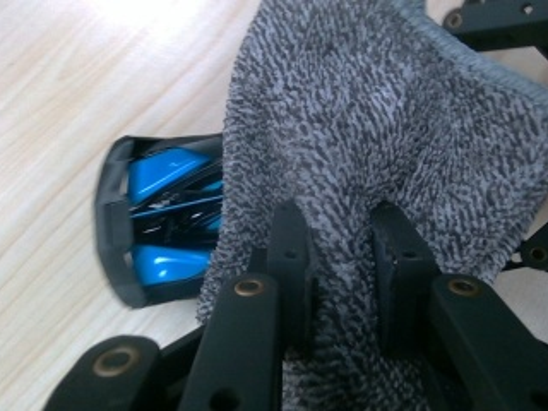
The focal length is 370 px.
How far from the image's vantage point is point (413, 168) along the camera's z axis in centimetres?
9.6

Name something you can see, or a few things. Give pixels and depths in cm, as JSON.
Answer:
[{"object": "grey knitted cloth", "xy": [381, 110], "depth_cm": 9.5}, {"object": "wooden table", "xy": [12, 129], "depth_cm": 20.0}]

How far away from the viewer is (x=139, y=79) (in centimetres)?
19.6

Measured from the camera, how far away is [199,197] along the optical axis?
148 mm

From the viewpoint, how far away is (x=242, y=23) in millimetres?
195

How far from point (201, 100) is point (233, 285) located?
13.7 cm

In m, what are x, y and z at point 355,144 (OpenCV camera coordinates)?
(0.021, -0.015, 0.093)

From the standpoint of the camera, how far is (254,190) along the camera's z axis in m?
0.111

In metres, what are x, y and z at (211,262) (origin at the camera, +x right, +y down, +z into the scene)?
(-0.018, 0.016, 0.106)

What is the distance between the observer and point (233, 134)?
0.116 metres

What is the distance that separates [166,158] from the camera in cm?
15.2

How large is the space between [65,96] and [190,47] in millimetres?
71

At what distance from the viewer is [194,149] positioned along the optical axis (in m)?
0.152

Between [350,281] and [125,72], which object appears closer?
[350,281]

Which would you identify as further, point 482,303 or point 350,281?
point 350,281

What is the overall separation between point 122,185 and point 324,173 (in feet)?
0.310

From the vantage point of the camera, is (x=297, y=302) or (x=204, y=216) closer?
(x=297, y=302)

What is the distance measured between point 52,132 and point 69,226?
5.2 cm
